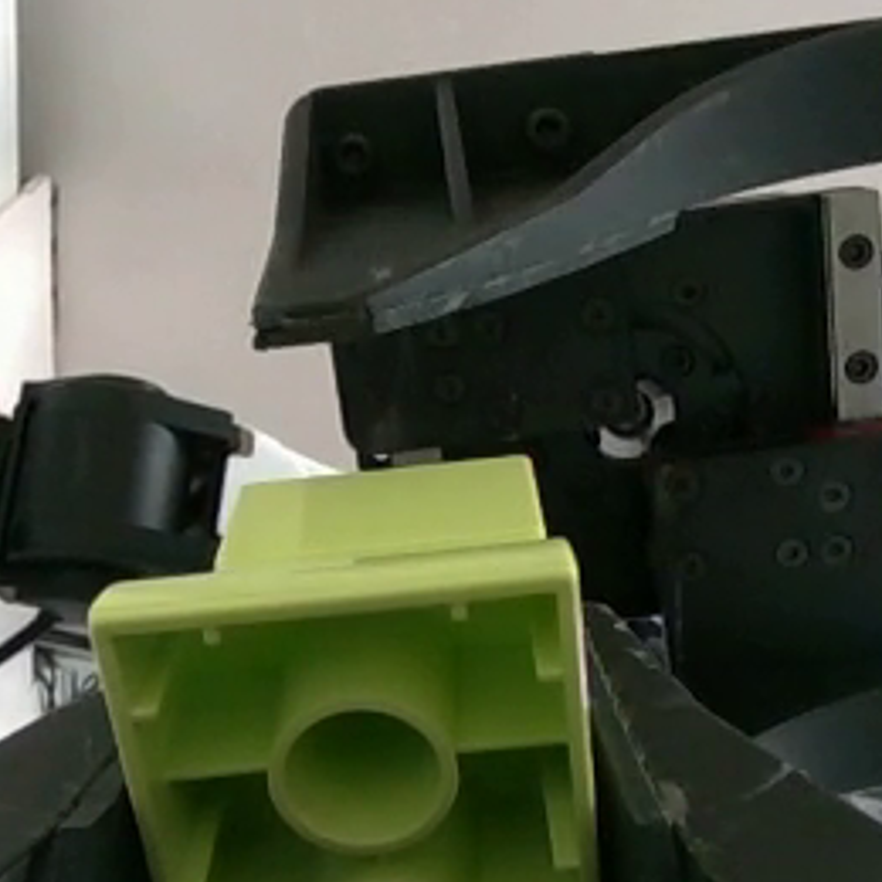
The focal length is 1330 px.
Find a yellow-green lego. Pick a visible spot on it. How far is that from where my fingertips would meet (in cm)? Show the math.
Where the fingertips would meet: at (426, 621), depth ≈ 14.9 cm
Yellow-green lego: at (340, 795), depth ≈ 10.2 cm
Ahead = object depth - fingertip depth = 10.2 - 14.9 = -4.7 cm
Right of the fingertips ≈ -0.5 cm
Down from the fingertips ≈ 0.8 cm
Distance = √(ahead² + right² + down²) = √((-4.7)² + (-0.5)² + 0.8²) = 4.8 cm
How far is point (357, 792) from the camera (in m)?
0.102
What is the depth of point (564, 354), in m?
0.227
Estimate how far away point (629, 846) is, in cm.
8.8
